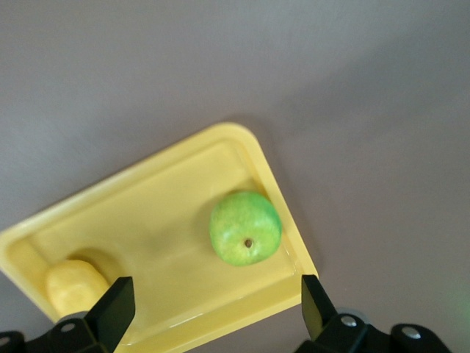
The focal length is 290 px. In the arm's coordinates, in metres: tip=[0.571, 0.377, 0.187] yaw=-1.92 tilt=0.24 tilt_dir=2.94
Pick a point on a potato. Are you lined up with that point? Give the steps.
Potato: pixel (73, 286)
Going straight down, the gripper lands at: (220, 173)
Gap right in the picture ~ -0.172 m
Gap up in the picture ~ -0.115 m
Picture right, in the arm's axes = (cos(yaw), sin(yaw)) = (cos(-1.92), sin(-1.92)) = (-0.342, -0.940)
Picture up, in the arm's axes = (-sin(yaw), cos(yaw)) = (0.940, -0.342)
Move = gap right * picture right + gap up * picture up = -0.172 * (-0.342, -0.940) + (-0.115) * (0.940, -0.342) = (-0.049, 0.201) m
New position = tip + move = (0.571, 0.377) + (-0.049, 0.201) = (0.522, 0.578) m
Length of the move = sqrt((-0.049)**2 + 0.201**2) = 0.207 m
Lined up (within 0.02 m)? 0.207 >= 0.02, so no
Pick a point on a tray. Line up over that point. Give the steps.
Tray: pixel (147, 213)
Going straight down, the gripper lands at: (220, 173)
Gap right in the picture ~ -0.091 m
Gap up in the picture ~ -0.048 m
Picture right, in the arm's axes = (cos(yaw), sin(yaw)) = (cos(-1.92), sin(-1.92)) = (-0.342, -0.940)
Picture up, in the arm's axes = (-sin(yaw), cos(yaw)) = (0.940, -0.342)
Move = gap right * picture right + gap up * picture up = -0.091 * (-0.342, -0.940) + (-0.048) * (0.940, -0.342) = (-0.014, 0.102) m
New position = tip + move = (0.571, 0.377) + (-0.014, 0.102) = (0.557, 0.479) m
Length of the move = sqrt((-0.014)**2 + 0.102**2) = 0.103 m
Lined up already (within 0.02 m)? 0.103 >= 0.02, so no
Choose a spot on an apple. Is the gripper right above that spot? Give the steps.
Apple: pixel (245, 229)
Going straight down, the gripper lands at: (220, 173)
Gap right in the picture ~ 0.026 m
Gap up in the picture ~ -0.045 m
Picture right, in the arm's axes = (cos(yaw), sin(yaw)) = (cos(-1.92), sin(-1.92)) = (-0.342, -0.940)
Picture up, in the arm's axes = (-sin(yaw), cos(yaw)) = (0.940, -0.342)
Move = gap right * picture right + gap up * picture up = 0.026 * (-0.342, -0.940) + (-0.045) * (0.940, -0.342) = (-0.051, -0.009) m
New position = tip + move = (0.571, 0.377) + (-0.051, -0.009) = (0.520, 0.368) m
Length of the move = sqrt((-0.051)**2 + (-0.009)**2) = 0.052 m
Lined up (within 0.02 m)? 0.052 >= 0.02, so no
